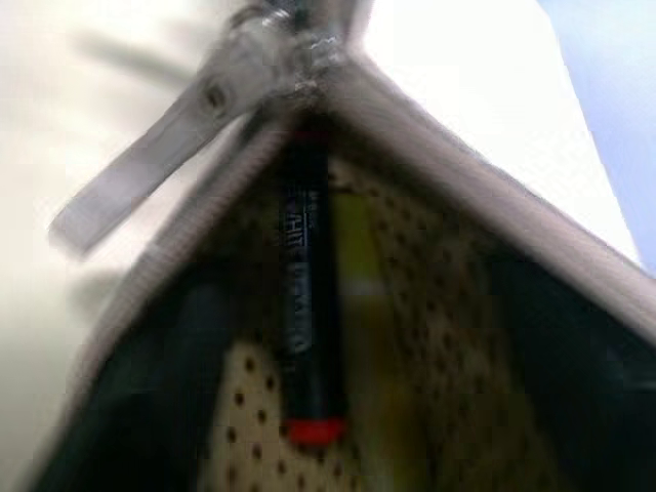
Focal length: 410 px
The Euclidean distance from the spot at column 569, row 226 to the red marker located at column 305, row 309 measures 0.075 meters.
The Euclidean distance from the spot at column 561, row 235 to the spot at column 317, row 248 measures 0.073 meters.
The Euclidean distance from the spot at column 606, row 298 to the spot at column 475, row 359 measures 0.068 meters.
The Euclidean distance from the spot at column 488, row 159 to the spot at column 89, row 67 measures 0.146 meters.
